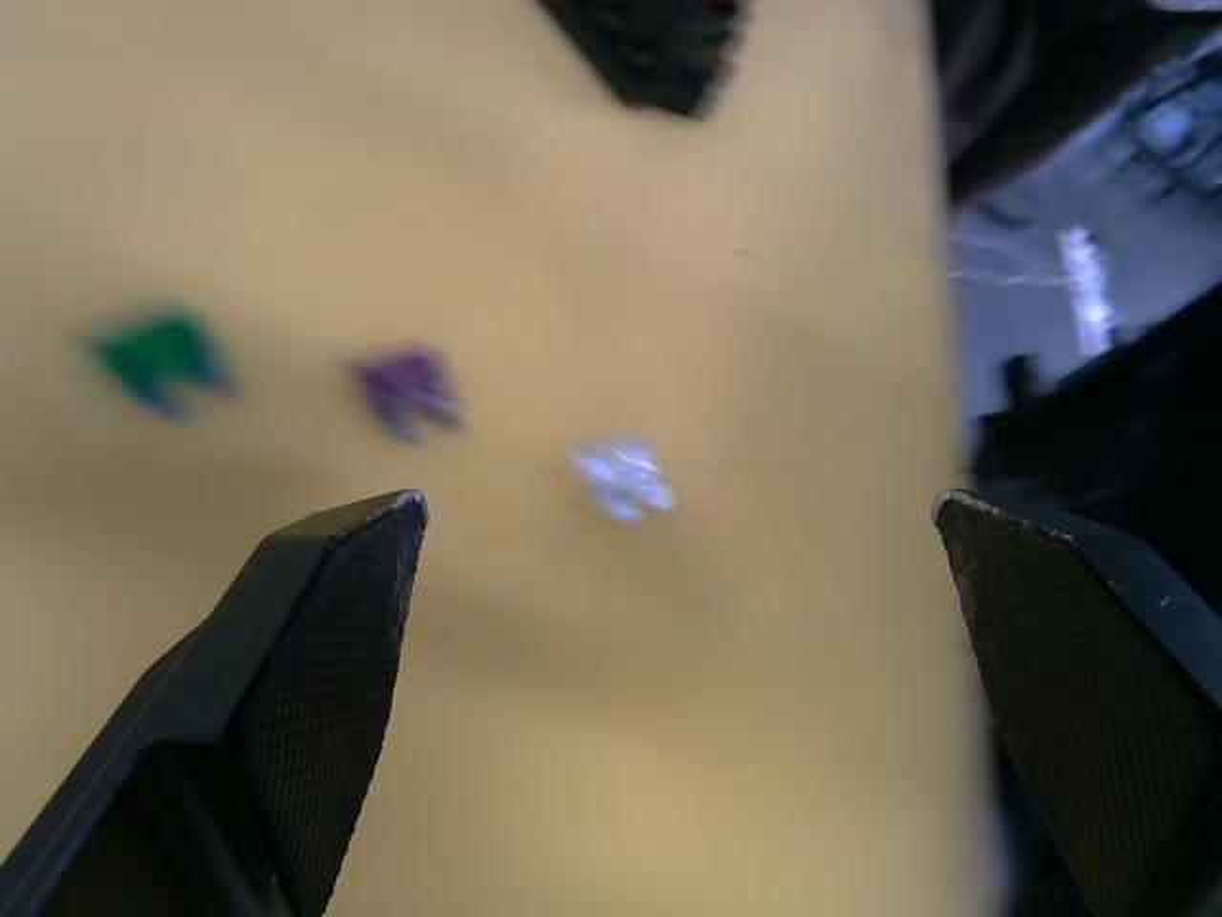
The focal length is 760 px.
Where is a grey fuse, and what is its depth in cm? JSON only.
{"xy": [621, 480], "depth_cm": 17.7}
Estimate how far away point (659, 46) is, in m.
0.24
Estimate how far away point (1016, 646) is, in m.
0.08
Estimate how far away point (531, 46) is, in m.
0.24
